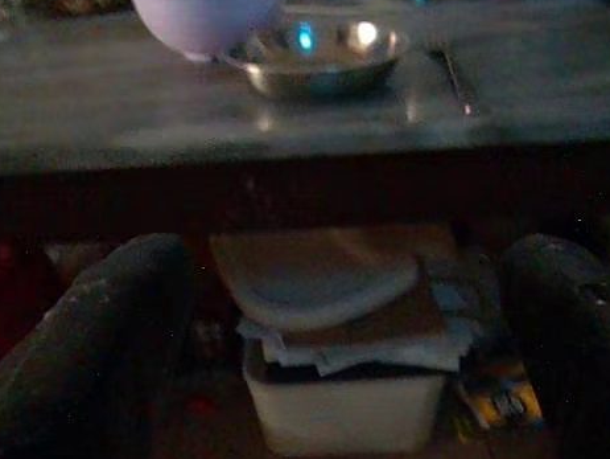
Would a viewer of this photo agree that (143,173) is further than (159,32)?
No

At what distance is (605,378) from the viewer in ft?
0.218

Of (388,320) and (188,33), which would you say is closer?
(188,33)

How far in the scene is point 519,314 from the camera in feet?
0.310

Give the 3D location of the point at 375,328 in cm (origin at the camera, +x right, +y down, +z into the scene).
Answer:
(10.5, 14.6, 79.2)

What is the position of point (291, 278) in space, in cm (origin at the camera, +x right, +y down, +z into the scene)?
(-2.0, 7.4, 82.2)

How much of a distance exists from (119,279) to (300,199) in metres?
0.290

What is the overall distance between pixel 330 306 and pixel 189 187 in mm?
465

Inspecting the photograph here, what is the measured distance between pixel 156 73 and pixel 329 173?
0.645 feet

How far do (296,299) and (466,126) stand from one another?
19.41 inches

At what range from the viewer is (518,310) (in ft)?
0.310

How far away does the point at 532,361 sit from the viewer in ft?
0.291

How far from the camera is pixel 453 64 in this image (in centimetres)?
43.5

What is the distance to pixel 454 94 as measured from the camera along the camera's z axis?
382mm

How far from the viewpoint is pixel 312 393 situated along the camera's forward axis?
81.5cm

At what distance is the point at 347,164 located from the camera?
0.347 m

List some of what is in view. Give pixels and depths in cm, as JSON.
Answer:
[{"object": "bowl", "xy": [206, 5], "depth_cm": 41.9}]

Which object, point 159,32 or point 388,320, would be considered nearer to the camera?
point 159,32
